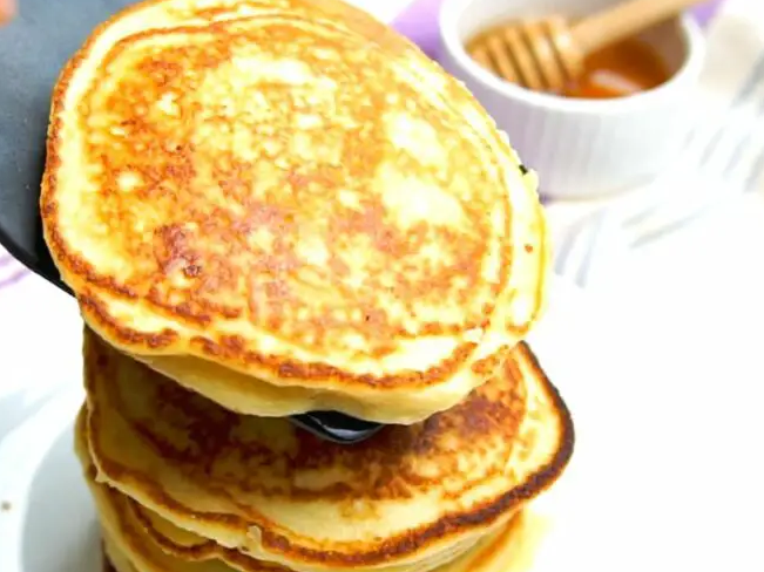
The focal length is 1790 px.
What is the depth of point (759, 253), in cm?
44.5
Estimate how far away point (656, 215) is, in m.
0.458
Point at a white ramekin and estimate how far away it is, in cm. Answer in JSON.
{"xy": [560, 121], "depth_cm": 44.2}
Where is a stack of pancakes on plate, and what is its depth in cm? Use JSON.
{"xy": [291, 306], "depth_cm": 29.6}
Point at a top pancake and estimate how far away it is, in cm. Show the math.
Location: (290, 209)
Edges: (56, 89), (528, 327)
Size in the image = sqrt((528 - 56)^2 + (327 - 89)^2) = 529 px
Real size: about 9.1 cm
Distance = focal length * real size / size in the image = 1790 * 9.1 / 529 = 30.8 cm
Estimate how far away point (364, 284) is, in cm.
30.3
